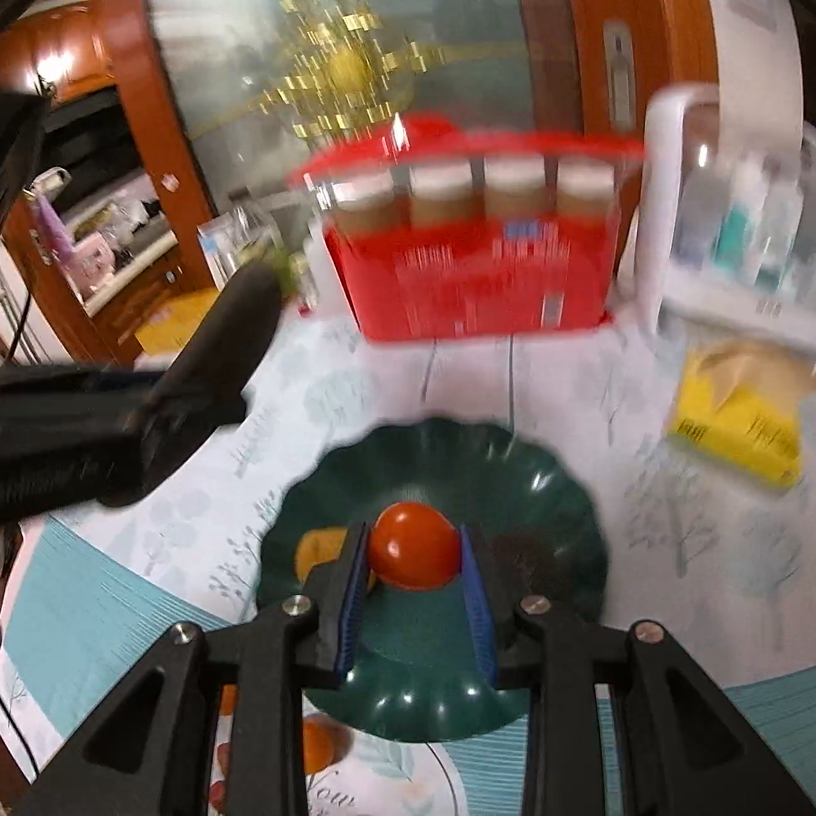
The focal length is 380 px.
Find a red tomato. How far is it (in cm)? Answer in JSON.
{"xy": [412, 545], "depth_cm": 10.5}
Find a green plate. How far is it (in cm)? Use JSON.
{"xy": [550, 503], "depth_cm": 25.3}
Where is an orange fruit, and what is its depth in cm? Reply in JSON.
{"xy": [321, 742], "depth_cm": 16.5}
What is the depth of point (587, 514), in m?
0.232
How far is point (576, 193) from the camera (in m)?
0.263
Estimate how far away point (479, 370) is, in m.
0.376
